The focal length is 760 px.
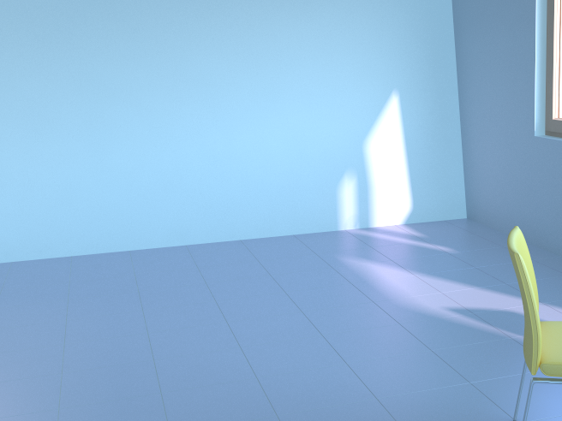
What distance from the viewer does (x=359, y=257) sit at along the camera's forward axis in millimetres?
4824

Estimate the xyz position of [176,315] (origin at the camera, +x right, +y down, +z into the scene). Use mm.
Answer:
(-535, 540, 3935)

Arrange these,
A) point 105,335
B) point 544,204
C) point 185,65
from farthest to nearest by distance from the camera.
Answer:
point 185,65 → point 544,204 → point 105,335

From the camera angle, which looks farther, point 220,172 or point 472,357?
point 220,172

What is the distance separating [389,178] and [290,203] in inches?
30.1

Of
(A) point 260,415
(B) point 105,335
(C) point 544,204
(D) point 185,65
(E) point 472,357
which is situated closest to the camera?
(A) point 260,415

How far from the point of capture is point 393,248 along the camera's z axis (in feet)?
16.4

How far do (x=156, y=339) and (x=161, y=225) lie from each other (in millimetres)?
1810

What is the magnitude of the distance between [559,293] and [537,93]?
140cm

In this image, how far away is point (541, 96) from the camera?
4.71 metres

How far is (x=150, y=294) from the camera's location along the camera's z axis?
14.1 feet

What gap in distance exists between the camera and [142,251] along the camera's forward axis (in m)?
5.29

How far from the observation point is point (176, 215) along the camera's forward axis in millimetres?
5342

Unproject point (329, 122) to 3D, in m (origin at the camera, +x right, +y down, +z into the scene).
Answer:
(0.35, -0.63, 5.47)

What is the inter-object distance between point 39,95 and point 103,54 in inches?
19.5

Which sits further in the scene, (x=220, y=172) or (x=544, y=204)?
(x=220, y=172)

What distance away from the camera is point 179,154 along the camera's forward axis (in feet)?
17.3

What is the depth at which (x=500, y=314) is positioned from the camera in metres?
3.69

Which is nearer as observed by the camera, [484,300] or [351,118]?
[484,300]

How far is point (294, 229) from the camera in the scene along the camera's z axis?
5.52 m

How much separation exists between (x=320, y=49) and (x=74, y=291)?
2414mm

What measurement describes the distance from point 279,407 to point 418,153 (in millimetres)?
3201

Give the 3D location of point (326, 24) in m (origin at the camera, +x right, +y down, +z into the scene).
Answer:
(0.33, -1.34, 5.43)
